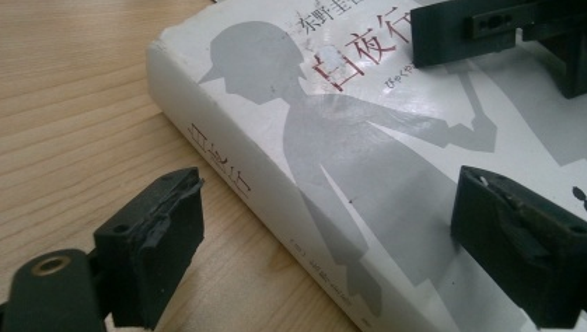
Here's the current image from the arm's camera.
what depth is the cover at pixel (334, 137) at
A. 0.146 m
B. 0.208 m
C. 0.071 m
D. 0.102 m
D. 0.102 m
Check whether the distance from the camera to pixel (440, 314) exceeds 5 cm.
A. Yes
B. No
A. Yes
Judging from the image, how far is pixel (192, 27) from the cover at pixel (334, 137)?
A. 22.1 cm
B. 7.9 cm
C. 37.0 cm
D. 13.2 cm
B. 7.9 cm
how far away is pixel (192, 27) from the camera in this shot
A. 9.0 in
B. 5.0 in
B. 5.0 in
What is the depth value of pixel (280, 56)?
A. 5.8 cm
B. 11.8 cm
B. 11.8 cm
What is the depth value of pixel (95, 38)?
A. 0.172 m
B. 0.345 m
A. 0.172 m
